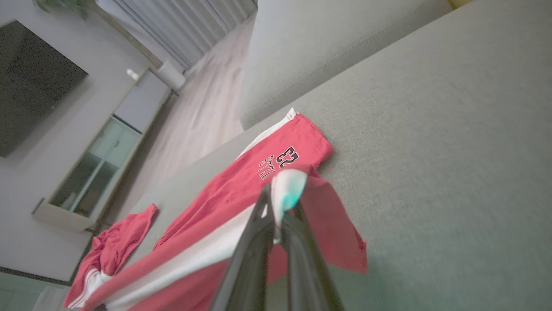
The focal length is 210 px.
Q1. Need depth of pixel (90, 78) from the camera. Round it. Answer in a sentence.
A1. Pixel (90, 78) is at a depth of 8 feet.

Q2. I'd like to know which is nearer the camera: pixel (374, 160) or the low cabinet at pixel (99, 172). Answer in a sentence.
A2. Between pixel (374, 160) and the low cabinet at pixel (99, 172), the one closer to the camera is pixel (374, 160).

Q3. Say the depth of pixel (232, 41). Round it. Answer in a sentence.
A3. The range from the camera to pixel (232, 41) is 9 feet.

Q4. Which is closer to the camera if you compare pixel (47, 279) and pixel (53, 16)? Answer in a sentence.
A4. Between pixel (47, 279) and pixel (53, 16), the lens is nearest to pixel (47, 279).

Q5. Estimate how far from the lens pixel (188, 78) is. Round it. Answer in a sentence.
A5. Seen from the camera, pixel (188, 78) lies at a depth of 11 feet.

